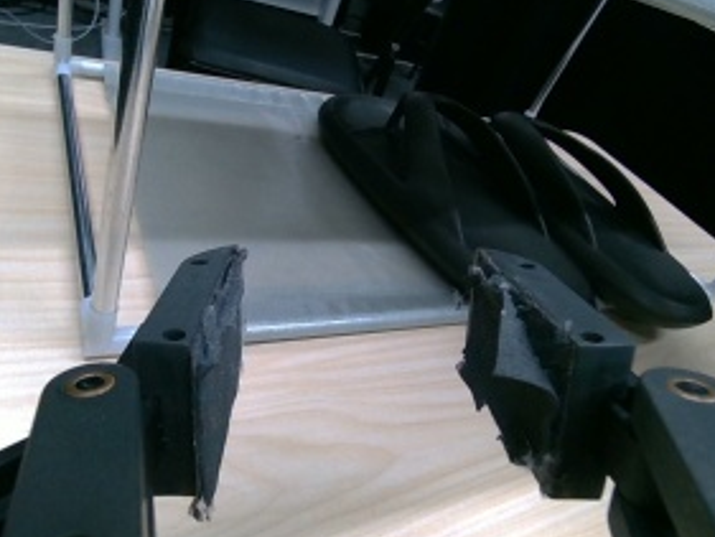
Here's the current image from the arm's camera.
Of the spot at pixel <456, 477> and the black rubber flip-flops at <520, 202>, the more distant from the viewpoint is the black rubber flip-flops at <520, 202>.
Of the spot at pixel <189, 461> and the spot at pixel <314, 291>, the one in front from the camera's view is the spot at pixel <189, 461>.
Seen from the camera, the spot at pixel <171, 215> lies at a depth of 30.2 centimeters.
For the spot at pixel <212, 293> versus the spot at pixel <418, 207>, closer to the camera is the spot at pixel <212, 293>.
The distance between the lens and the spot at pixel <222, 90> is 43.4 centimeters.
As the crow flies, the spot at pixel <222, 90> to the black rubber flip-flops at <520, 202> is 24.4 centimeters.
